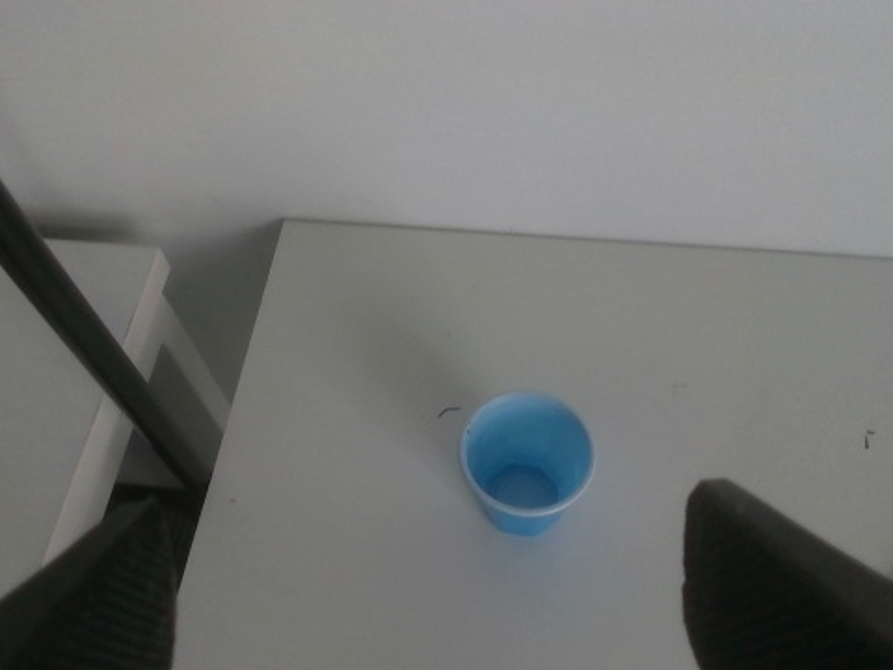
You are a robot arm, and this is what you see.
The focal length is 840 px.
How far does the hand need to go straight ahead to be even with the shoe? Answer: I'd need a view that shows the shoe, and this one doesn't.
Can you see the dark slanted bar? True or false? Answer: True
